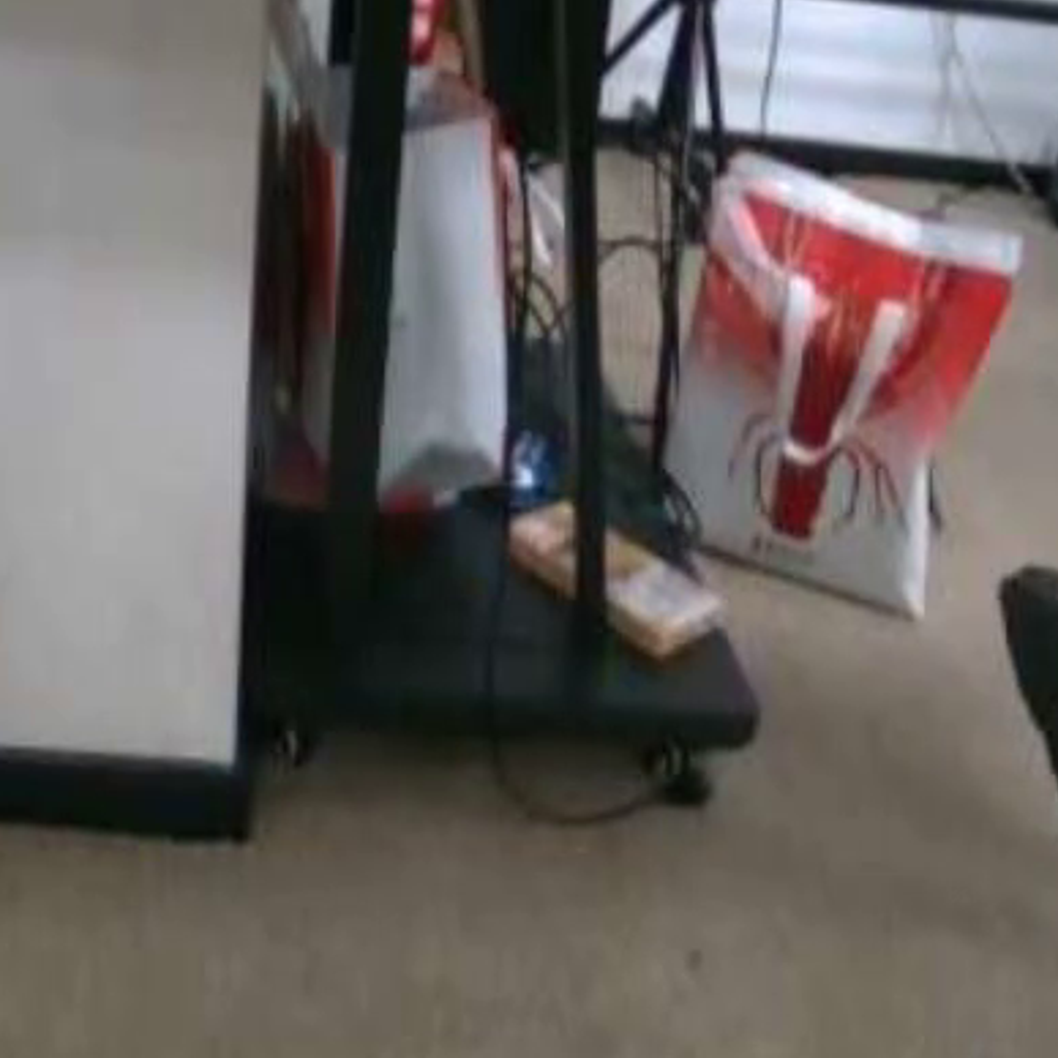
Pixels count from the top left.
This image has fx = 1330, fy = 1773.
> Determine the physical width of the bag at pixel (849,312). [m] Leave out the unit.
0.257
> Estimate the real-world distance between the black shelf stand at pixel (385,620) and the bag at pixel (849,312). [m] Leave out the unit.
0.544
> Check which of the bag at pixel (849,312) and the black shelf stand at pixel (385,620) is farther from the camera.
bag
